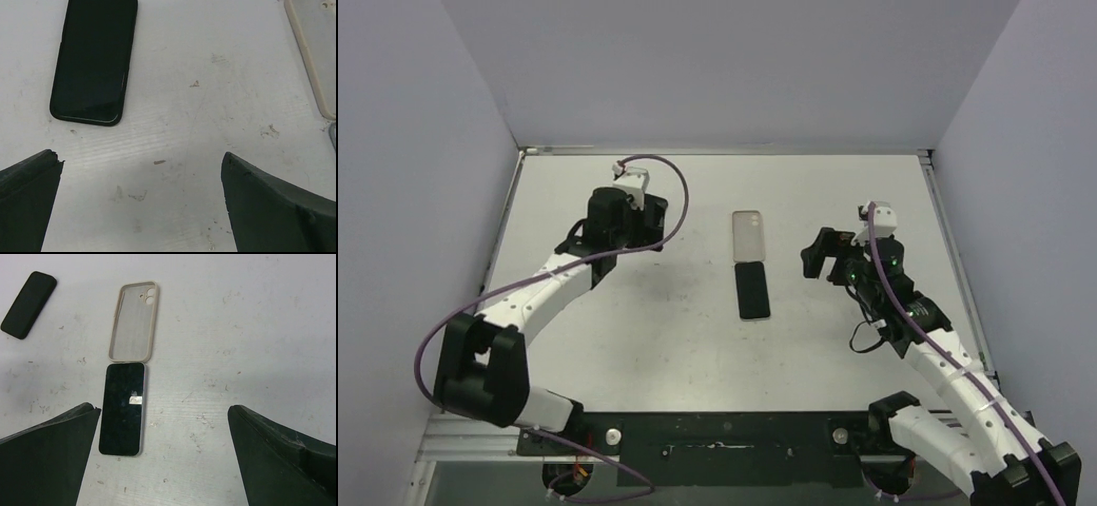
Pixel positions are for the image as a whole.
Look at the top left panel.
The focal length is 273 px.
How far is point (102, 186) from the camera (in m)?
0.282
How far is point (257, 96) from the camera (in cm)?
29.4
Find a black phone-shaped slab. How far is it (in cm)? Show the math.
Location: (93, 54)
Edge pixels: (59, 50), (130, 60)
Size in the image = sqrt((130 - 59)^2 + (60 - 50)^2) = 72 px
True size ≈ 7.7 cm
Depth = focal length * true size / size in the image = 273 * 7.7 / 72 = 29.2 cm
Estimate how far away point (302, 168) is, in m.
0.285
